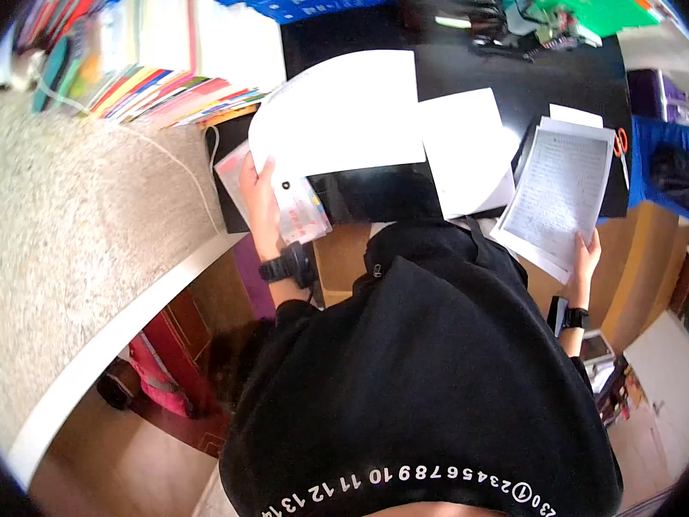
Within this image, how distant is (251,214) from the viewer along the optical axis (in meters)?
0.40

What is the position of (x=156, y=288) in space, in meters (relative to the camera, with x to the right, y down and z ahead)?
(-0.447, 0.076, 0.512)

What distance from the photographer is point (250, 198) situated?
392 millimetres

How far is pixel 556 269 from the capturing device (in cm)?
40.5

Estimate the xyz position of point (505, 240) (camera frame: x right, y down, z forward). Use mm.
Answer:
(348, -37, 494)

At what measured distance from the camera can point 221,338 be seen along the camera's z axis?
177.0 centimetres

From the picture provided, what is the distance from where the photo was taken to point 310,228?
0.68 m

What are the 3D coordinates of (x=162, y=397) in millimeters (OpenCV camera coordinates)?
(-2088, 1610, 2186)

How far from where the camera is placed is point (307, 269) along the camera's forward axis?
395 mm

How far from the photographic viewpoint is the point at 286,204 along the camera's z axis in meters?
0.68

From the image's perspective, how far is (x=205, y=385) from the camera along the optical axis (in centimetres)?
194.9

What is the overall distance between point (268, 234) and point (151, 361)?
2.74 m

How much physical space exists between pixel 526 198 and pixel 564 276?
0.20m

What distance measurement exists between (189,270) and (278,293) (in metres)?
0.38

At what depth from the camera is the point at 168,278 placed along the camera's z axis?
55.0cm
